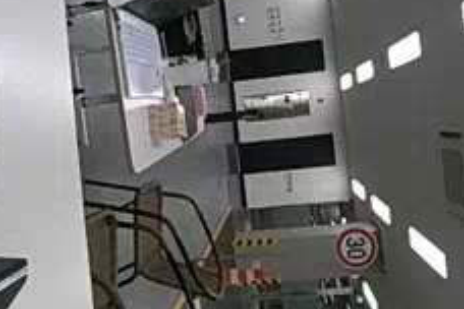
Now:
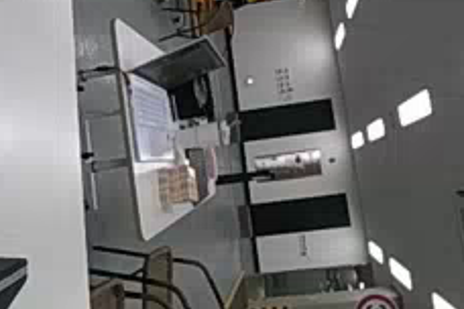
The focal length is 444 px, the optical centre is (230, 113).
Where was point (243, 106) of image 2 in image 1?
[233, 45]
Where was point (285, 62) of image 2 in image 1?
[277, 0]
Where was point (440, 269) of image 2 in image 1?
[419, 205]
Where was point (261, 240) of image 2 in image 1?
[249, 177]
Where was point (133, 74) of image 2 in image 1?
[121, 9]
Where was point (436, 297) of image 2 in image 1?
[412, 231]
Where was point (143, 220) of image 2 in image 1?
[134, 155]
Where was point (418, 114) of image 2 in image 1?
[407, 57]
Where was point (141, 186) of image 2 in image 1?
[131, 121]
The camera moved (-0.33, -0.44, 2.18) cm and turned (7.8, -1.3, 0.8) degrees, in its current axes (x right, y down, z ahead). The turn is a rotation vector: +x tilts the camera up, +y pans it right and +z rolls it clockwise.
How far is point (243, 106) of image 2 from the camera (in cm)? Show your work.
Same point in image 1: (233, 45)
Lens distortion: small
With the camera's turn undone = (233, 45) rotated by (-7.8, 1.3, -0.8) degrees = (242, 106)
Shift in x = 242 - 243 = -1 px, too small to triangulate
Depth ≈ 843.9 cm
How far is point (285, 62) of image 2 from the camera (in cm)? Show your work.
Same point in image 1: (277, 0)
Lens distortion: small
With the camera's turn undone = (277, 0) rotated by (-7.8, 1.3, -0.8) degrees = (285, 62)
Shift in x = 285 - 285 = 0 px, too small to triangulate
Depth ≈ 836.2 cm
